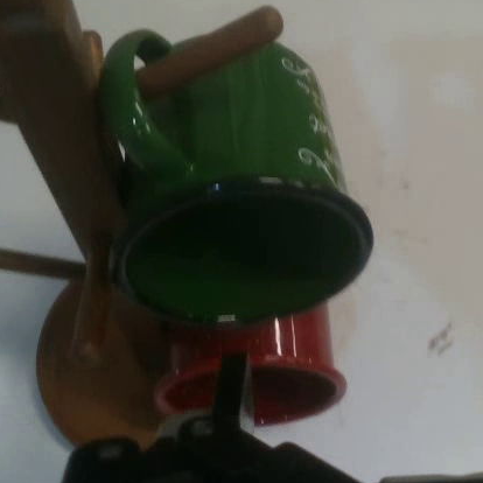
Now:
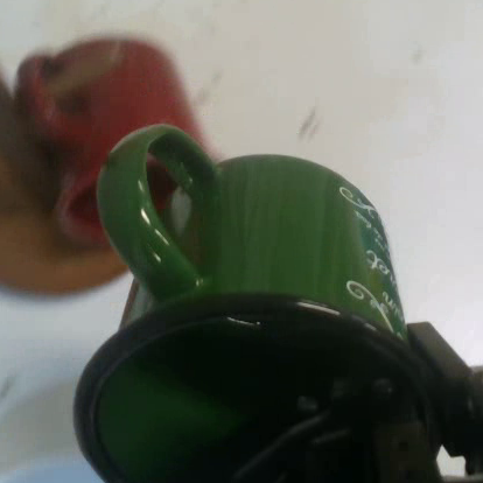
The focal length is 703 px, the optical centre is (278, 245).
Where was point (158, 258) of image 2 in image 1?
moved
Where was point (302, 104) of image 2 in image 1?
[436, 319]
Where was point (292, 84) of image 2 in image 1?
[430, 295]
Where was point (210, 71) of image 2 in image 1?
hidden
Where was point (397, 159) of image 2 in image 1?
out of view
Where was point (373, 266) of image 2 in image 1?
moved
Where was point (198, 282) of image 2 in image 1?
moved
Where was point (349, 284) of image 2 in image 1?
moved
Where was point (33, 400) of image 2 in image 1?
out of view
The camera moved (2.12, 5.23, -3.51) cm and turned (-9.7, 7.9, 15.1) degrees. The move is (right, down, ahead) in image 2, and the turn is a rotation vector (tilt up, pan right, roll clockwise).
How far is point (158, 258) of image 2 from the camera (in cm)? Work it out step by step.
Match in image 1: it moved, so can't triangulate
Depth ≈ 13.9 cm
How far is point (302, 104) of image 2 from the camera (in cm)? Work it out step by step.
Match in image 1: (436, 319)
Lens distortion: small
Without the rotation = (436, 319) rotated by (9.7, -7.9, -15.1) degrees = (336, 170)
Disparity in y = 170 − 104 = 66 px
Pixels from centre = 170 − 245 = -75 px
Depth = (focal length × move down − pixels from centre × move ahead) / disparity = (703 × 5.23 − (-75) × (-3.51)) / 66 = (3676.69 − 263.25) / 66 = 3413.44 / 66 = 51.7 cm
